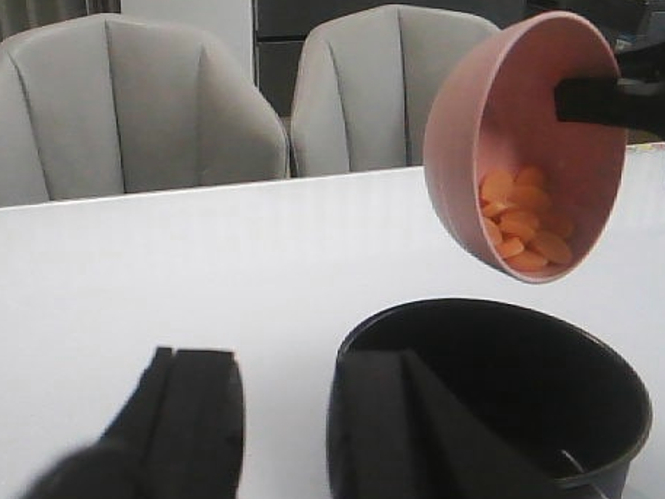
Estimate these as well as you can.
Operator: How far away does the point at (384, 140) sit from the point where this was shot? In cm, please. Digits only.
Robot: 125.0
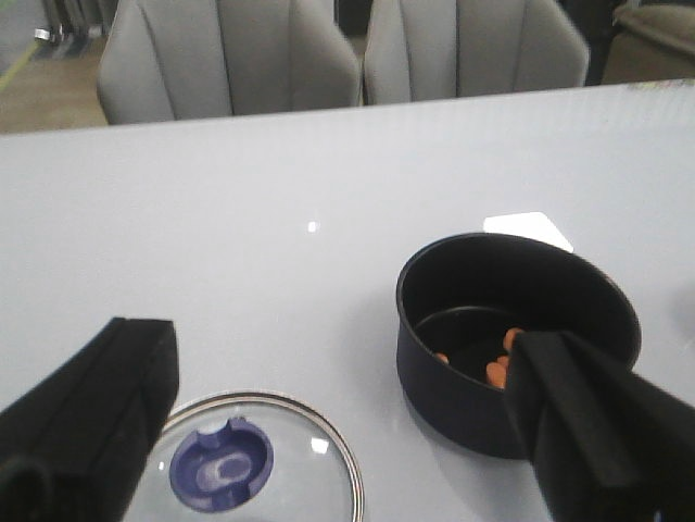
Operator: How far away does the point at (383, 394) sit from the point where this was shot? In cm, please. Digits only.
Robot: 42.4
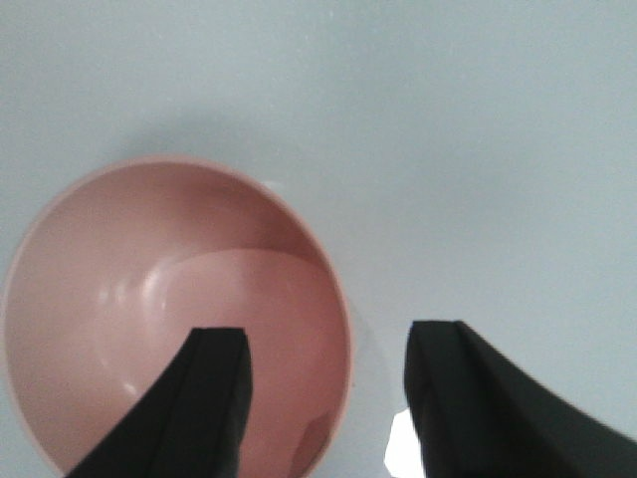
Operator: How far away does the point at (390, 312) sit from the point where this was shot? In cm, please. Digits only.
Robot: 22.1
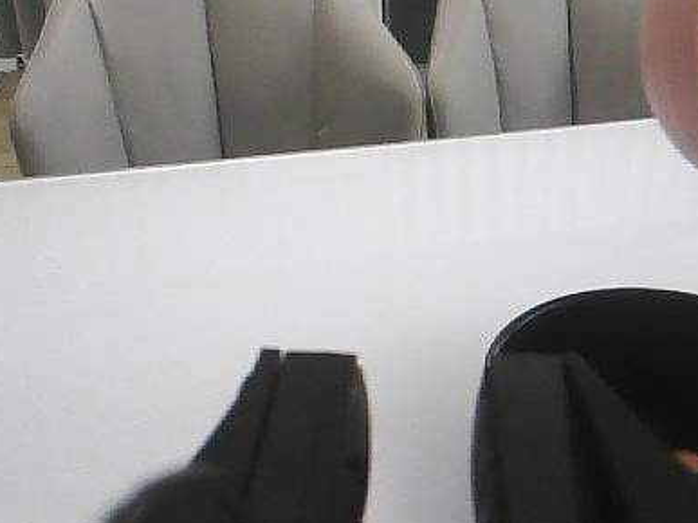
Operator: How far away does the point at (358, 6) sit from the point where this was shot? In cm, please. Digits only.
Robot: 111.5
